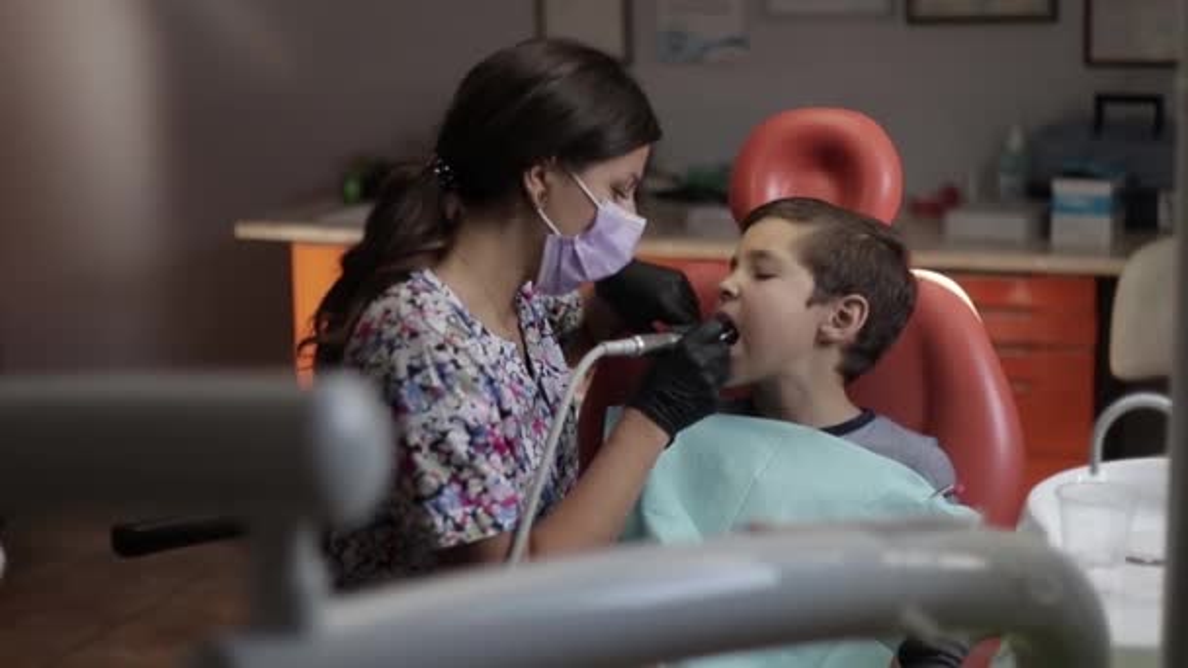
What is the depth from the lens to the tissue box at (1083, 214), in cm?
380.7
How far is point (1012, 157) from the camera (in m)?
4.14
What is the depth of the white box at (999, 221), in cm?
386.9
